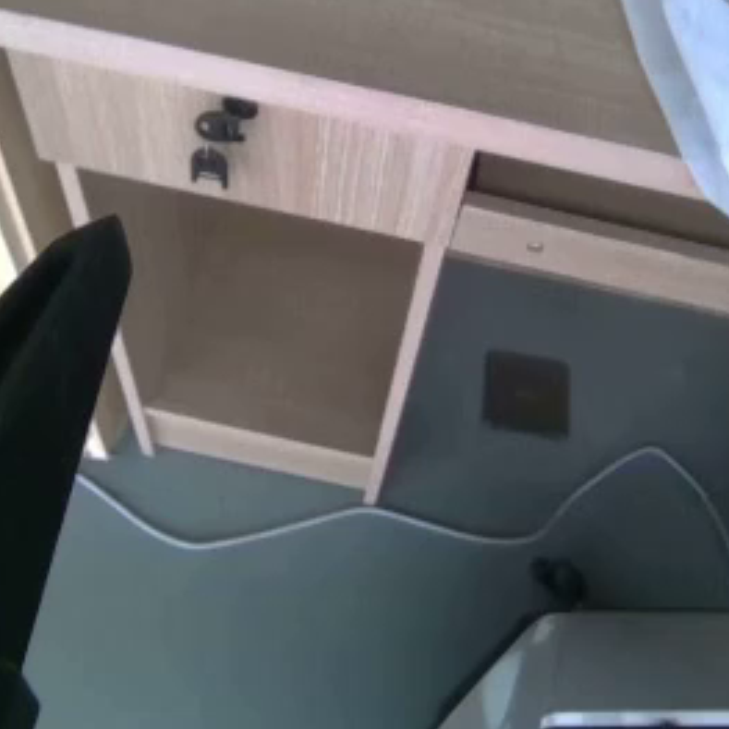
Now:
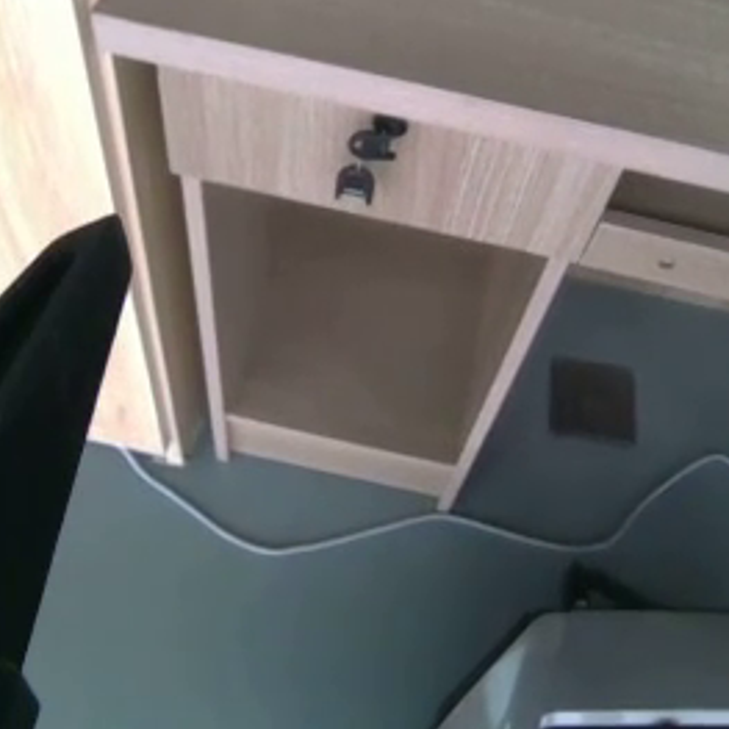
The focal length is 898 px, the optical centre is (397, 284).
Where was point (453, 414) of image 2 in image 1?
[371, 406]
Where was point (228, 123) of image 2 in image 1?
[85, 107]
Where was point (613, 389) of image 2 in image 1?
[548, 382]
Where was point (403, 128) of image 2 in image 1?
[253, 111]
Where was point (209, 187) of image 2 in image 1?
[83, 173]
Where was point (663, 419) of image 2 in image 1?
[596, 412]
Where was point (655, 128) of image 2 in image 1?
[497, 107]
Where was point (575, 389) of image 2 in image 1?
[508, 383]
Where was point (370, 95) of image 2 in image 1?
[212, 76]
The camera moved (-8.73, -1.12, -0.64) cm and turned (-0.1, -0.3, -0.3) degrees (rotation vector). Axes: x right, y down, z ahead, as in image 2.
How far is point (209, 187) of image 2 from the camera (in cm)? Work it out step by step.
In image 1: (83, 173)
Lens distortion: small
Without the rotation = (83, 173) rotated by (0.1, 0.3, 0.3) degrees = (89, 170)
Parallax in x = 89 − 209 = -120 px
Pixels from centre = 89 − 397 = -308 px
Depth = (focal length × move right − pixels from centre × move ahead) / parallax = (898 × (-8.73) − (-308) × (-0.64)) / (-120) = (-7839.54 − 197.12) / (-120) = -8036.66 / (-120) = 67.0 cm
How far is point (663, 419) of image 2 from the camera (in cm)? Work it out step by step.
In image 1: (596, 412)
Lens distortion: small
Without the rotation = (596, 412) rotated by (0.1, 0.3, 0.3) degrees = (600, 412)
Parallax in x = 600 − 663 = -63 px
Pixels from centre = 600 − 397 = 203 px
Depth = (focal length × move right − pixels from centre × move ahead) / parallax = (898 × (-8.73) − 203 × (-0.64)) / (-63) = (-7839.54 − (-129.92)) / (-63) = -7709.62 / (-63) = 122.4 cm
